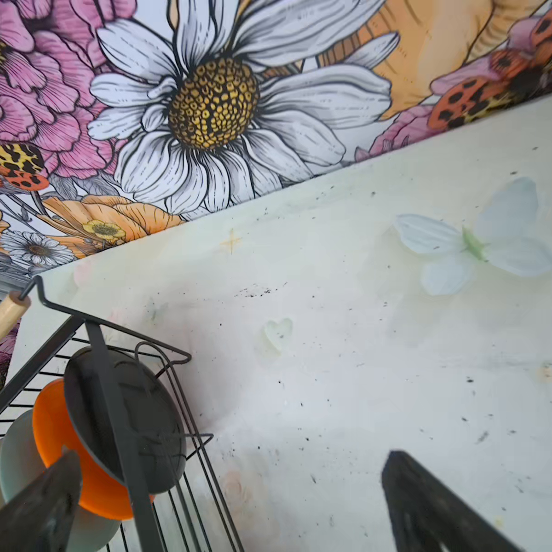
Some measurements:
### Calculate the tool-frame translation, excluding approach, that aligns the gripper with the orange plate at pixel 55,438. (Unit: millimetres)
left: 130 mm and down: 107 mm

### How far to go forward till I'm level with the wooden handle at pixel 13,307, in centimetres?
roughly 16 cm

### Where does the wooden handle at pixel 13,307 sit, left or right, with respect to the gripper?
left

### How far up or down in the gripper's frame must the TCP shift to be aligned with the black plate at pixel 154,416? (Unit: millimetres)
down: 136 mm

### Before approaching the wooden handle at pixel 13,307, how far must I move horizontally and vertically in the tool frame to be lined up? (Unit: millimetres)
left: 175 mm and down: 35 mm

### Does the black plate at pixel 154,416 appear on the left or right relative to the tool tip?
left

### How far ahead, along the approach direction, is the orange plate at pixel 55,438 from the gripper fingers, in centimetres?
roughly 10 cm

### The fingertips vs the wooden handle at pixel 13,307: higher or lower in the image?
lower

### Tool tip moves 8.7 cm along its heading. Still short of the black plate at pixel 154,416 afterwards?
yes

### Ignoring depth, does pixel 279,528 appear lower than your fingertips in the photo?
yes

